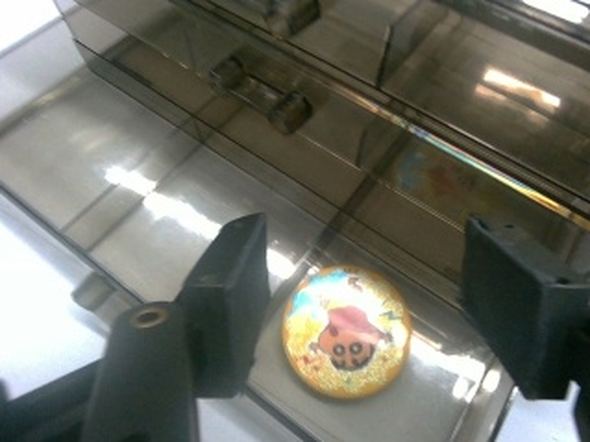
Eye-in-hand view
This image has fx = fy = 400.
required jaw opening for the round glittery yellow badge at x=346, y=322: 4.4 cm
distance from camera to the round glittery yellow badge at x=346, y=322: 14.1 cm
